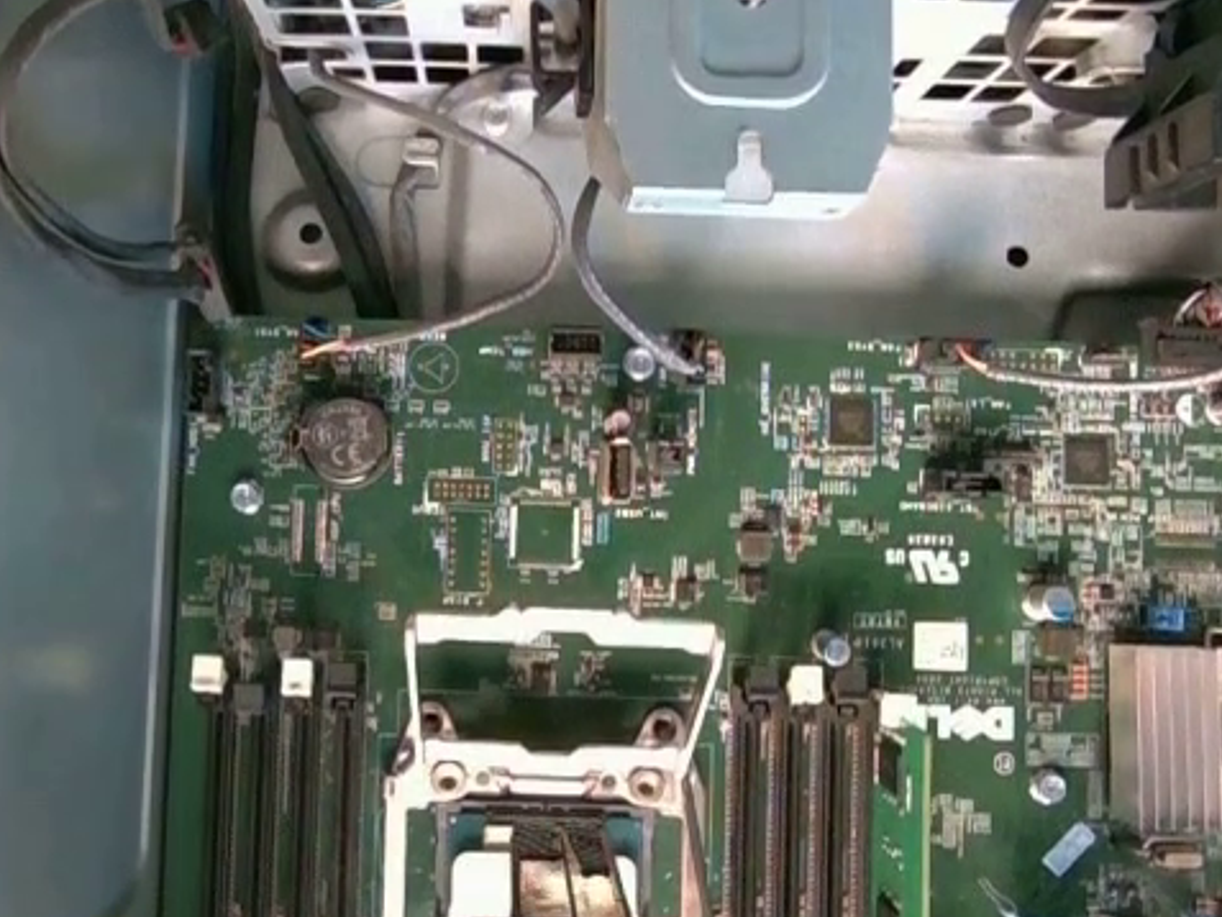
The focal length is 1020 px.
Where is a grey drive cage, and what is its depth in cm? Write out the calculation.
Location: (744, 16)
Endpoints: (598, 14), (892, 14)
Size in pixels = 892 − 598 = 294 px
Physical size ≈ 5.0 cm
Distance from the camera = focal length × physical size ÷ size in pixels = 1020 × 5.0 ÷ 294 = 17.3 cm
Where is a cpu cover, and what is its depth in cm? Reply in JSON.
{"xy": [475, 631], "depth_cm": 24.3}
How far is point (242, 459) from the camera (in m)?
0.248
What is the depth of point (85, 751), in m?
0.202
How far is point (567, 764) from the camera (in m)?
0.232
